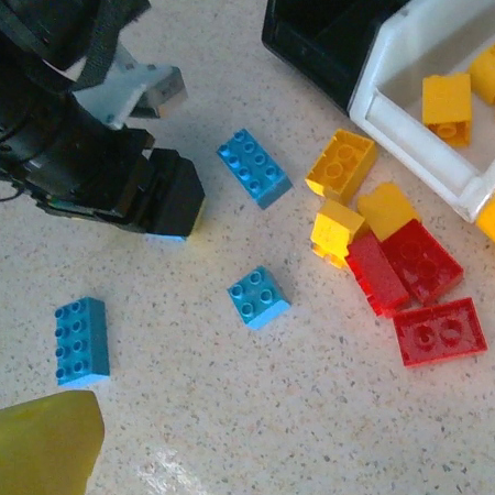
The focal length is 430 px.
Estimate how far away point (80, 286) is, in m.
0.372
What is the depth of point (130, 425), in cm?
31.4
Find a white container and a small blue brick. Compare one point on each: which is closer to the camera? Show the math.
White container: at (450, 22), depth ≈ 29.3 cm
Small blue brick: at (264, 180), depth ≈ 33.0 cm
Depths: 29.3 < 33.0
Answer: white container
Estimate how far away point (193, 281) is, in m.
0.341
